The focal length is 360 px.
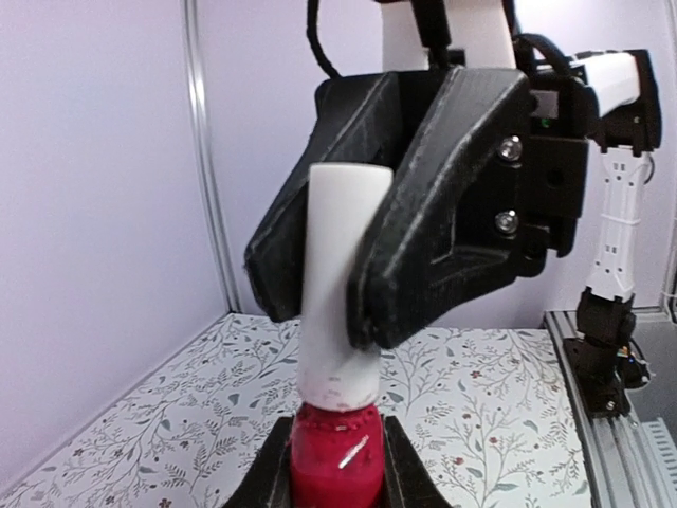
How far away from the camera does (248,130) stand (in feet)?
2.457

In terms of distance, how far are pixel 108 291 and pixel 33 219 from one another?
0.192 metres

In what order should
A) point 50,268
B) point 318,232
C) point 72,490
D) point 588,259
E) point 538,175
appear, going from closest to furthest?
point 318,232 < point 538,175 < point 72,490 < point 50,268 < point 588,259

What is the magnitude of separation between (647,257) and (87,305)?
1051 millimetres

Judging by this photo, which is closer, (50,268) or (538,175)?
(538,175)

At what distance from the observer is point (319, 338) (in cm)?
6.2

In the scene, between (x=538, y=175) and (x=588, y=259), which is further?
(x=588, y=259)

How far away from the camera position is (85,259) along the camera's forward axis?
1.659 feet

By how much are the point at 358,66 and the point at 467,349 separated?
55.9cm

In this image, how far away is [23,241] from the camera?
15.62 inches

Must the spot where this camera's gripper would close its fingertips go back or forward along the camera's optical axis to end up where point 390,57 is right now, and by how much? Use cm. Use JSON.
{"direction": "forward", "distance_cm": 2.7}

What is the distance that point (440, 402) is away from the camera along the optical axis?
470mm

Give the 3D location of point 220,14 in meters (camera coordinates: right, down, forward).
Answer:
(-0.263, -0.540, 0.682)

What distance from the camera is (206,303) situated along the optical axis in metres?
0.814

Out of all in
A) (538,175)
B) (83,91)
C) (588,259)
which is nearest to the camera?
(538,175)

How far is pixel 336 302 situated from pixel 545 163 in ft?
0.284

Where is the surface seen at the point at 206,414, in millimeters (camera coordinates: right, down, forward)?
(-197, 253, 492)

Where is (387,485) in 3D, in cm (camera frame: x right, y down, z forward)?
(1.1, 4.7, 6.2)

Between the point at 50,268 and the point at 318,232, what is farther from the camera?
the point at 50,268

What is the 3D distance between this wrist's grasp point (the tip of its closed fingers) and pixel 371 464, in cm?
3.3

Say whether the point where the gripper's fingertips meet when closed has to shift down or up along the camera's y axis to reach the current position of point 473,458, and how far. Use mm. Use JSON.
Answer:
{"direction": "down", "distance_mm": 199}

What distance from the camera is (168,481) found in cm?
36.0

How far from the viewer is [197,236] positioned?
0.787 meters

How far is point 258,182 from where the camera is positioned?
778mm

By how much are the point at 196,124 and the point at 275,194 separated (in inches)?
10.05

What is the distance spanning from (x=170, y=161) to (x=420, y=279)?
760 mm

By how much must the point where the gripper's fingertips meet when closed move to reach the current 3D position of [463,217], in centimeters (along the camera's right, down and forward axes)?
(3.7, -6.1, 0.8)
